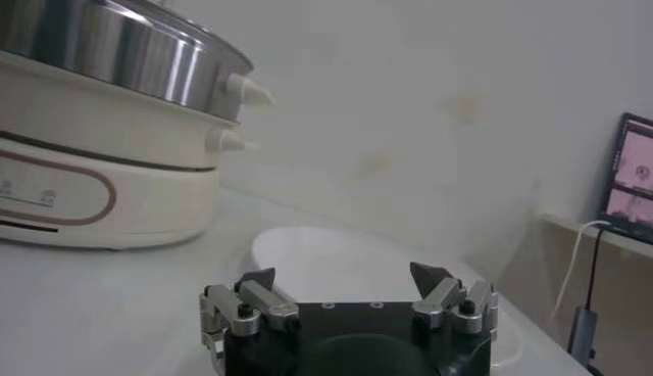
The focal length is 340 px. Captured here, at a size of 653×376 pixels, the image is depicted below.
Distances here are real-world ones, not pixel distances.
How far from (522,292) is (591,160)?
330 mm

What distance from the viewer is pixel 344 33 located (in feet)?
2.320

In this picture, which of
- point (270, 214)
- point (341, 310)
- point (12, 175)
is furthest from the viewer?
point (270, 214)

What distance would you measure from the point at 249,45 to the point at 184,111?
474 millimetres

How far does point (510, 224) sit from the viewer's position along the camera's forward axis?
0.754 meters

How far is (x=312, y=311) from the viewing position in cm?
16.1

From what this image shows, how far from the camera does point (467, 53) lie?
70.7cm

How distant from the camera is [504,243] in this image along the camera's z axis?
2.489 feet

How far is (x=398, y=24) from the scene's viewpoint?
0.701m

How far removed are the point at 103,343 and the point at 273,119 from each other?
579 mm

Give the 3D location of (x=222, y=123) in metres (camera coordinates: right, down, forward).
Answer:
(-0.114, -0.076, 0.361)

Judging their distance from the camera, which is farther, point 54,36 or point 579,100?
point 579,100

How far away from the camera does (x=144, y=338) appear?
22.4cm

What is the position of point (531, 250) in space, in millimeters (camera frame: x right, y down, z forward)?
(460, 129, 760)

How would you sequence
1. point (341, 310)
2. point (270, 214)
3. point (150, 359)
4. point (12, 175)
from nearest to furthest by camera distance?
point (341, 310), point (150, 359), point (12, 175), point (270, 214)

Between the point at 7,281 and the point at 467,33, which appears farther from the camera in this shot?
the point at 467,33

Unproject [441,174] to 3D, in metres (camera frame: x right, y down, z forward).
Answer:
(0.247, -0.044, 0.741)

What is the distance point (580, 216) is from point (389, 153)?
0.456 meters

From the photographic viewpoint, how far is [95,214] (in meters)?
0.292

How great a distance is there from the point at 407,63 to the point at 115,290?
660 mm

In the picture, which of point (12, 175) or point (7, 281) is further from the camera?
point (12, 175)

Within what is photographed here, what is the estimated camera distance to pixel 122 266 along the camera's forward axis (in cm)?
30.4

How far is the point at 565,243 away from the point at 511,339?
536mm
